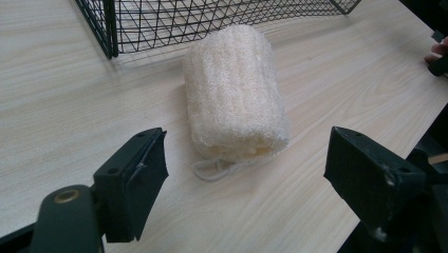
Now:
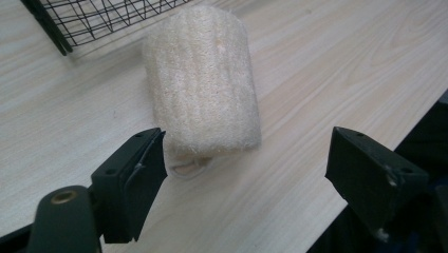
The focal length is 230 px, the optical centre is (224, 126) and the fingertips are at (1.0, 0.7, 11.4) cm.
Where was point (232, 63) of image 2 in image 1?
[266, 72]
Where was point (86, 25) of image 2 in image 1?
[137, 38]
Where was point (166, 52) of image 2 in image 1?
[213, 55]
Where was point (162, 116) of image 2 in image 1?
[206, 105]
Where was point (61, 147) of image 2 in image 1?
[92, 137]
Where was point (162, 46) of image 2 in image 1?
[209, 51]
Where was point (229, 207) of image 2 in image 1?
[249, 213]
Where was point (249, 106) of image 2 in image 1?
[280, 107]
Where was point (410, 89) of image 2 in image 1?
[397, 127]
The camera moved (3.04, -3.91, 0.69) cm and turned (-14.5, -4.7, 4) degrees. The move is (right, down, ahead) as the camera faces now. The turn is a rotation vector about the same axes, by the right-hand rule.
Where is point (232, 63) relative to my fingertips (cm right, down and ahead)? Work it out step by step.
Same point in image 1: (266, 72)
Lens distortion: small
Corrected for the turn = (266, 72) rotated by (14.5, 4.7, -4) degrees = (285, -1)
Disparity in y = -1 - 63 = -64 px
Pixels from centre = -1 - 126 = -127 px
Depth = (focal length * move down - pixels from centre * move ahead) / disparity = (230 * (-3.91) - (-127) * 0.69) / (-64) = (-899.3 - (-87.63)) / (-64) = -811.67 / (-64) = 12.7 cm
Right of the camera = (x - centre x) * depth / focal length = (232 - 224) * 12.7 / 230 = 0.4 cm
Down from the camera = (y - centre y) * depth / focal length = (63 - 126) * 12.7 / 230 = -3.5 cm
Offset = (right, down, depth) - fingertips = (0.4, -3.5, 12.7) - (1.0, 0.7, 11.4) = (-0.6, -4.2, 1.3) cm
Would closing now pinch that exact spot? no
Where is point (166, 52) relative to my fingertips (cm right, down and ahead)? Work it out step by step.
Same point in image 1: (213, 55)
Lens distortion: small
Corrected for the turn = (213, 55) rotated by (14.5, 4.7, -4) degrees = (224, -15)
Disparity in y = -15 - 52 = -67 px
Pixels from centre = -15 - 126 = -141 px
Depth = (focal length * move down - pixels from centre * move ahead) / disparity = (230 * (-3.91) - (-141) * 0.69) / (-67) = (-899.3 - (-97.29)) / (-67) = -802.01 / (-67) = 12.0 cm
Right of the camera = (x - centre x) * depth / focal length = (166 - 224) * 12.0 / 230 = -3.0 cm
Down from the camera = (y - centre y) * depth / focal length = (52 - 126) * 12.0 / 230 = -3.9 cm
Offset = (right, down, depth) - fingertips = (-3.0, -3.9, 12.0) - (1.0, 0.7, 11.4) = (-4.0, -4.6, 0.6) cm
Would closing now pinch that exact spot? no
